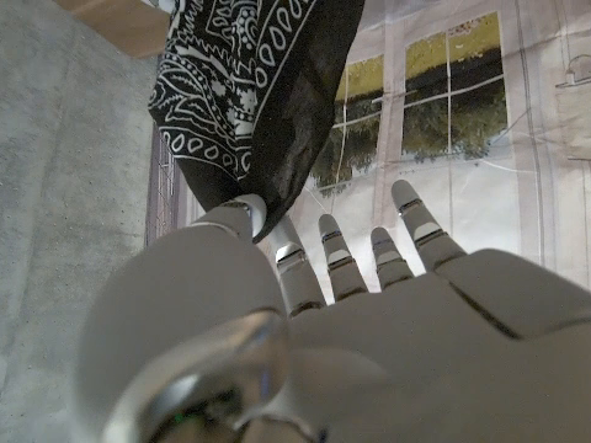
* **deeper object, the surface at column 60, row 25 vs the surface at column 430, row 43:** surface at column 60, row 25
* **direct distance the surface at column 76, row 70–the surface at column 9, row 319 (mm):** 591
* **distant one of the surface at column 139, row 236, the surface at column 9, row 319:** surface at column 139, row 236
